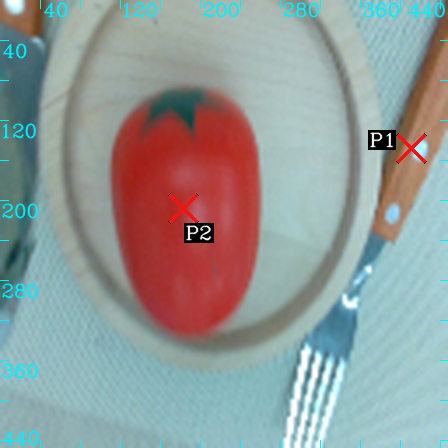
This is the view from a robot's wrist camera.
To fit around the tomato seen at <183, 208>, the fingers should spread 53 millimeters.
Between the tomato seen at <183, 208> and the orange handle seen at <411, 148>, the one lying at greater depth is the orange handle.
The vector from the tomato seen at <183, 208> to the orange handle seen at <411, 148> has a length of 105 millimeters.
